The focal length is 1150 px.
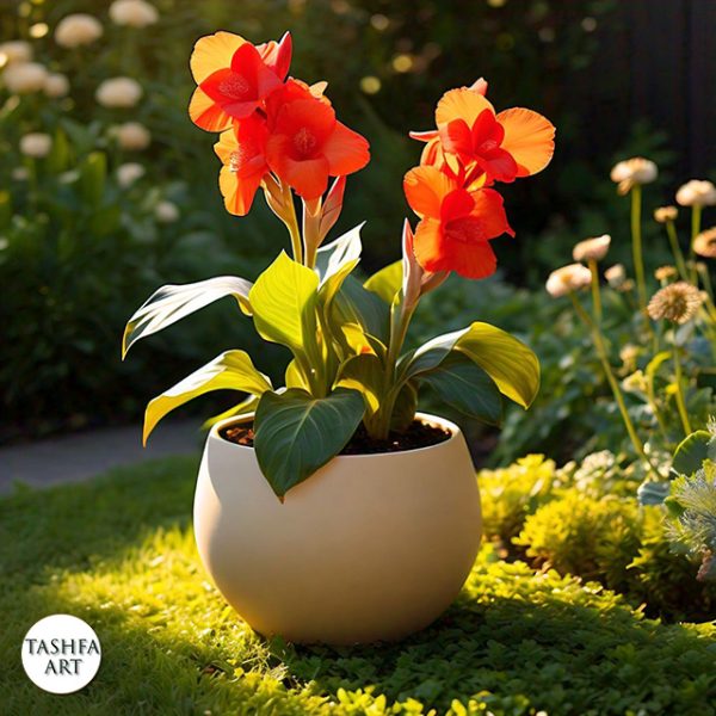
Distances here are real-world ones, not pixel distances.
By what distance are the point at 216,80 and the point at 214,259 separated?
2921 millimetres

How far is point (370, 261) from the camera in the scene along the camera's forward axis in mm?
6461

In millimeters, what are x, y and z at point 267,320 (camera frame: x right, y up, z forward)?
(-174, 73, 2227)

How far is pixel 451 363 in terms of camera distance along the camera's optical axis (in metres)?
2.36

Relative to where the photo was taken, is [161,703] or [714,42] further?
[714,42]

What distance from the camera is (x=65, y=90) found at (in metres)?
5.27

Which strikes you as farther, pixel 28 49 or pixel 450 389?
pixel 28 49

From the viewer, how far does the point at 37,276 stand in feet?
15.0

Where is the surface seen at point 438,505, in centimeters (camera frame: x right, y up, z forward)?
(15, -28, 218)

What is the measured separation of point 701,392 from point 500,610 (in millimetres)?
806

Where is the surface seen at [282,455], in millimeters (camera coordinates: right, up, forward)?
(-137, -176, 2082)

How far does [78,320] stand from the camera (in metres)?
4.65

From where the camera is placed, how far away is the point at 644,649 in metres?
2.08

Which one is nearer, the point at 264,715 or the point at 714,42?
the point at 264,715

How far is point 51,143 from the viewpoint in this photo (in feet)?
16.8

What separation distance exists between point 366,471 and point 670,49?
15.6 ft

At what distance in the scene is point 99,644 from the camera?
230cm

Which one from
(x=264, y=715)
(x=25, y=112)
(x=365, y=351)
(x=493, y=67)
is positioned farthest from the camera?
(x=493, y=67)

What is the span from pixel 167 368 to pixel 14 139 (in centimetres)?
128

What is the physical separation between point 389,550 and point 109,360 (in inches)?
111

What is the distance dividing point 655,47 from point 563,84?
0.75 metres

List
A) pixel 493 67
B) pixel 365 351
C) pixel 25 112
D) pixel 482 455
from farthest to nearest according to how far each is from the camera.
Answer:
pixel 493 67
pixel 25 112
pixel 482 455
pixel 365 351

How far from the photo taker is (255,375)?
2.34 m
